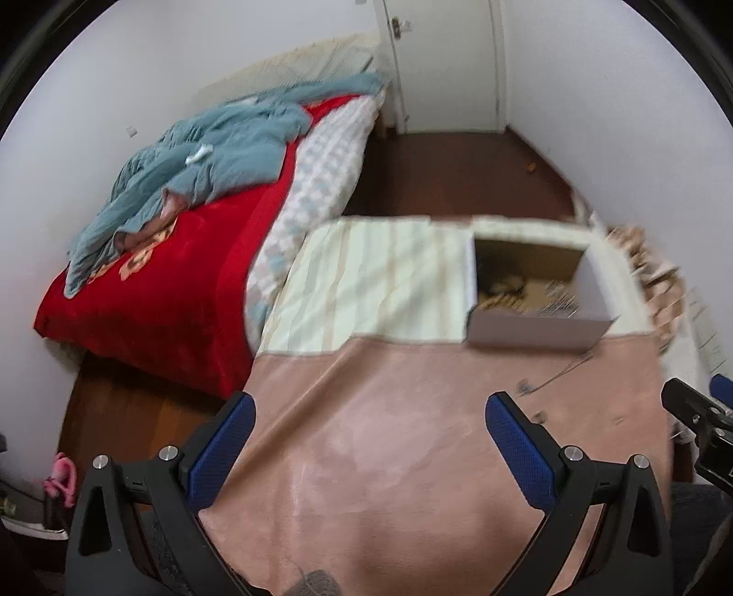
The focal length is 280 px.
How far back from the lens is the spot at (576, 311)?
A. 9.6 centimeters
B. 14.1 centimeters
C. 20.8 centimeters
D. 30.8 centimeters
D
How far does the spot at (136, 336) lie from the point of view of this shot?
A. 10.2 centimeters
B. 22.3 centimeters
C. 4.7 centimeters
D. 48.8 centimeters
D
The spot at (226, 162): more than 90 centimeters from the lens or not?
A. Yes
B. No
B
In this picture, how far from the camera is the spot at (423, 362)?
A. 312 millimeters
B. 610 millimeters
A
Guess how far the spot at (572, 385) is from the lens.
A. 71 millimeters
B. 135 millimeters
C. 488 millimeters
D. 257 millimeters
D
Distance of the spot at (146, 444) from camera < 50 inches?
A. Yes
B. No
A
